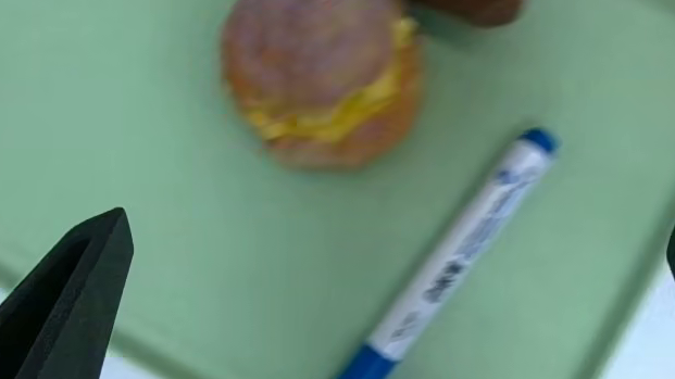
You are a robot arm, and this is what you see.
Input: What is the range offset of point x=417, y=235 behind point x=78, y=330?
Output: 19.9 centimetres
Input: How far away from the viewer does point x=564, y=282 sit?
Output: 28.3 centimetres
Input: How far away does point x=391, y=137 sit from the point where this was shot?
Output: 27.3 centimetres
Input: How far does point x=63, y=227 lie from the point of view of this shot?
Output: 31.5 centimetres
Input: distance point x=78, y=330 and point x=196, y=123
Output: 22.3 centimetres
